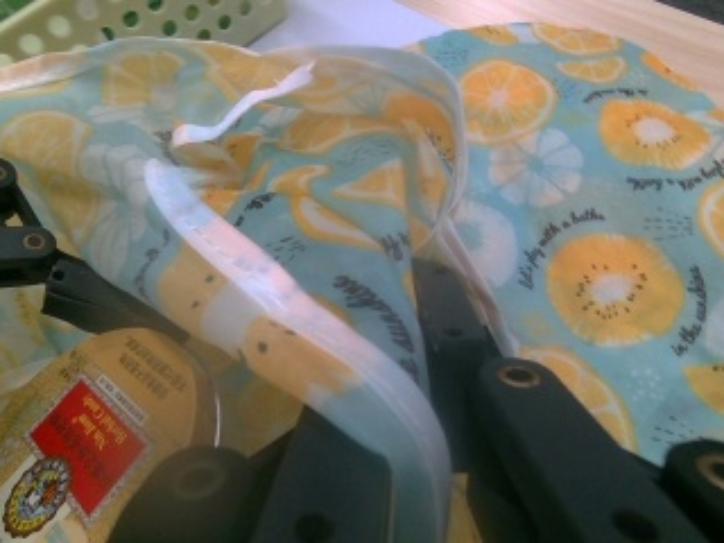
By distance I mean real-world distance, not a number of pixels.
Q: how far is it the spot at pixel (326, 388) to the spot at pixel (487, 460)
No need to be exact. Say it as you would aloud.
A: Twenty-five millimetres.
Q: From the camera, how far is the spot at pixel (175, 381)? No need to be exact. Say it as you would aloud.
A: One hundred nine millimetres.
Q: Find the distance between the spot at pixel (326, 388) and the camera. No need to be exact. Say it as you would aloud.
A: Sixty-nine millimetres.
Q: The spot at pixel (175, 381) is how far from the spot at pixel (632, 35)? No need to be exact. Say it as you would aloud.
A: Two hundred ninety-eight millimetres.
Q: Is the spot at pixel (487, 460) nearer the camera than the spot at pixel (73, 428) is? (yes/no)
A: Yes.
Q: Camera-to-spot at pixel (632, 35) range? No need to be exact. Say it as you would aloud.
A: Two hundred seventy-four millimetres.
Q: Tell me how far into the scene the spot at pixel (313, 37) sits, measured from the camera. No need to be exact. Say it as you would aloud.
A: Two hundred ninety-one millimetres.
